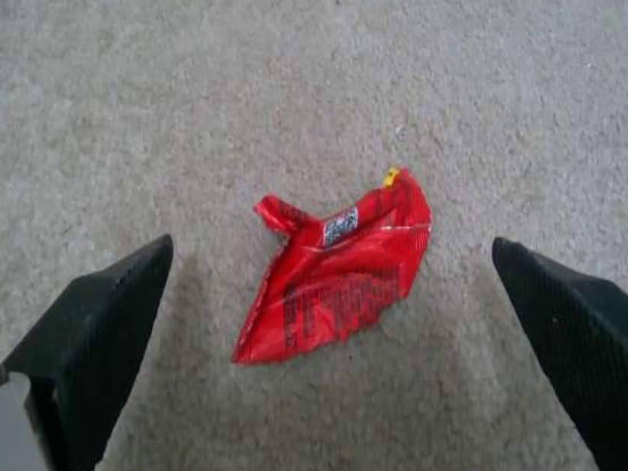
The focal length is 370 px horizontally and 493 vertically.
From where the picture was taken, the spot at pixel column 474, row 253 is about 15.4 cm away.
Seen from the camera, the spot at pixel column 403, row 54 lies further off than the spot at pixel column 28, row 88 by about 3.5 cm.
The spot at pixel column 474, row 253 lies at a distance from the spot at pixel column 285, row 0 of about 13.9 cm.
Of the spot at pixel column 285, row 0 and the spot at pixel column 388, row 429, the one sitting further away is the spot at pixel column 285, row 0.
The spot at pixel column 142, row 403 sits 11.8 cm from the camera.
